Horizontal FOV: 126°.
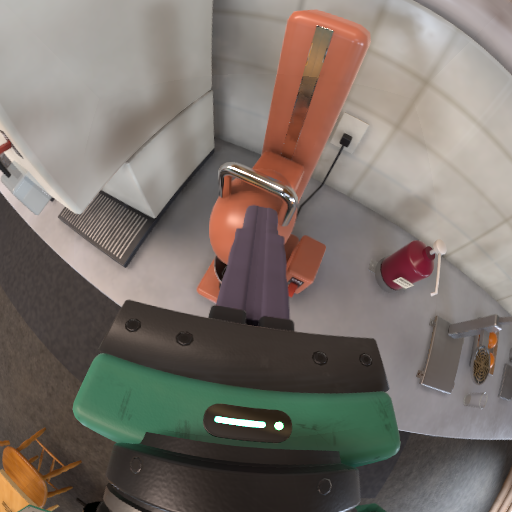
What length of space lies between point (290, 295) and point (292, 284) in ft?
0.080

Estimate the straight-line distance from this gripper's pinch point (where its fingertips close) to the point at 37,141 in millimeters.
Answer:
303

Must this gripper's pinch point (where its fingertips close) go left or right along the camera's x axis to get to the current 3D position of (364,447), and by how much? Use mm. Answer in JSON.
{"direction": "right", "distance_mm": 22}

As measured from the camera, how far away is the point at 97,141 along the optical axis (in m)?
0.275

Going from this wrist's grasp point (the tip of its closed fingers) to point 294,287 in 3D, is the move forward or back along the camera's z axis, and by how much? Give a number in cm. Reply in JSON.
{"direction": "forward", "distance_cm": 32.8}

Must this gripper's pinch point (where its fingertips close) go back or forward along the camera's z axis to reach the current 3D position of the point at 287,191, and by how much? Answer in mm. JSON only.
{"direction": "forward", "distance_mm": 29}

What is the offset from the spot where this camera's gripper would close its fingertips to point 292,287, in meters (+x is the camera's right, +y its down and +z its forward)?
(0.075, 0.096, 0.328)

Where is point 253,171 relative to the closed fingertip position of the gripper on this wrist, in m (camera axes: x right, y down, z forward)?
(-0.006, -0.047, 0.031)

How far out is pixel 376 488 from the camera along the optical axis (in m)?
0.966

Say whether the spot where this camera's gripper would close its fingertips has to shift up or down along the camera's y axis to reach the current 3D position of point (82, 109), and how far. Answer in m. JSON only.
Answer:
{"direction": "up", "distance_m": 0.177}

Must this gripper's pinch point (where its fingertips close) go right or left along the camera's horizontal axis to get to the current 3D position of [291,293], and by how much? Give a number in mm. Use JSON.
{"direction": "right", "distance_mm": 73}

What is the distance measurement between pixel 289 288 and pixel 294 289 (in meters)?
0.011

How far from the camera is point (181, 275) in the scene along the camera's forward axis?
551 mm

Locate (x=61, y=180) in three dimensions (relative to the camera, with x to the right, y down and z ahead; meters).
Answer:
(-0.287, -0.111, 0.245)

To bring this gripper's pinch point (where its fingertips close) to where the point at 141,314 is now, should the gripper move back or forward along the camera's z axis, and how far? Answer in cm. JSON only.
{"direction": "back", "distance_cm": 10.7}

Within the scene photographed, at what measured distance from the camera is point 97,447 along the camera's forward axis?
3.049ft

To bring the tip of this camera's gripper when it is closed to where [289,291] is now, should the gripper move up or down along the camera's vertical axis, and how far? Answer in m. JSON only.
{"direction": "down", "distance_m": 0.105}

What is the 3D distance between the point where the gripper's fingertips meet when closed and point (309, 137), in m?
0.149

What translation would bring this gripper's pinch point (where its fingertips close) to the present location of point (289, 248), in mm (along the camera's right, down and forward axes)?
(81, 9, 415)
